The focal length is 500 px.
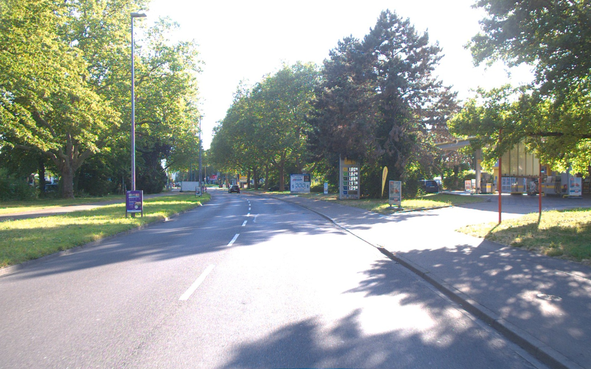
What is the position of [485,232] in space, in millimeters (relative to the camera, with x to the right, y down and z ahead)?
(5328, 1286, 14096)

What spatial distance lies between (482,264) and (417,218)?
516 inches

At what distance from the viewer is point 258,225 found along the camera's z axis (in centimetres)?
1869

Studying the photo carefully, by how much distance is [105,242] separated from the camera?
14.2 meters

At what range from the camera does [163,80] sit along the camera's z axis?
142 feet

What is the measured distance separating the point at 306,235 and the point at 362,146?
87.7 ft

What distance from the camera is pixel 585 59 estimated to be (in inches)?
537

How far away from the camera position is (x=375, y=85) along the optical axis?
41.9 meters

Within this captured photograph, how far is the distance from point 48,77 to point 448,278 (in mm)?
21510

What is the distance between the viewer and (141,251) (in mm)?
11748

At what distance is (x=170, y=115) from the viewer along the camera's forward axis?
148 ft

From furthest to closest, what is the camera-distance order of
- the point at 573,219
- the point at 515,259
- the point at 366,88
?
the point at 366,88
the point at 573,219
the point at 515,259

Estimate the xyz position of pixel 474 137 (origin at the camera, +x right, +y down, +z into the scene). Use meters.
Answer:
(6.17, -1.55, 17.34)

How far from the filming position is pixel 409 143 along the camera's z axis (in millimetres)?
37647

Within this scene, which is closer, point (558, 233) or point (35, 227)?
point (558, 233)

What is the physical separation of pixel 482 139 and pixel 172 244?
35.8 ft

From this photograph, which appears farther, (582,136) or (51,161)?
(51,161)

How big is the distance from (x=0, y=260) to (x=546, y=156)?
17.9 metres

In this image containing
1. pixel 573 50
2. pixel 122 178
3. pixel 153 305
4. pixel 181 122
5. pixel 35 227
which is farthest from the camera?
pixel 122 178

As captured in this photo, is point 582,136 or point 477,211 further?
point 477,211

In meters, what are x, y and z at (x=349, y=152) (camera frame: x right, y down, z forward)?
(4.62, -2.60, 43.19)

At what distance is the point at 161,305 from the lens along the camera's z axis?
6.36 meters

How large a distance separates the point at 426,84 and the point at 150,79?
80.3 ft
